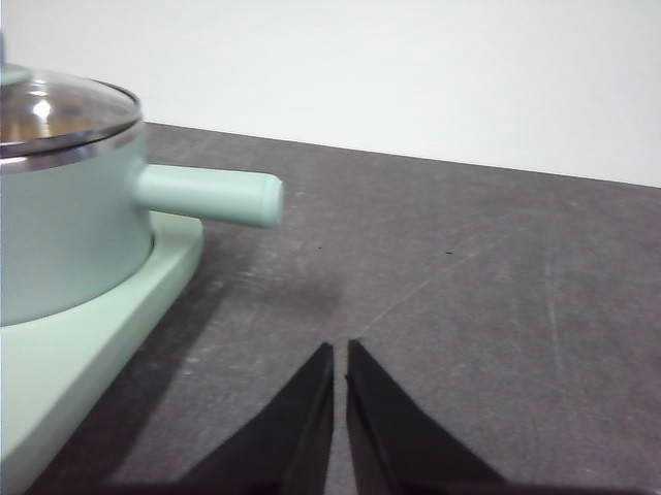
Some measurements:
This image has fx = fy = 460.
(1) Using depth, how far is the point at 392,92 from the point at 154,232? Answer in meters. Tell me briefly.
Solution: A string stretched from the point at 392,92 to the point at 154,232 would measure 0.467 meters.
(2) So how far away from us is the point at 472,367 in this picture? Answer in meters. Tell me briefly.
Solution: The point at 472,367 lies at roughly 0.324 meters from the camera.
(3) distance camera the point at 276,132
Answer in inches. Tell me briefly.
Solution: Seen from the camera, the point at 276,132 lies at a depth of 28.9 inches.
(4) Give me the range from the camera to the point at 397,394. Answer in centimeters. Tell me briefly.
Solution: The point at 397,394 is at a depth of 9.2 centimeters.
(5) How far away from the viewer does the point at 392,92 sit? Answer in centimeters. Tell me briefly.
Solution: The depth of the point at 392,92 is 68.5 centimeters.
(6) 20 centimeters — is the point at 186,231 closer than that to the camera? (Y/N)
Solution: N
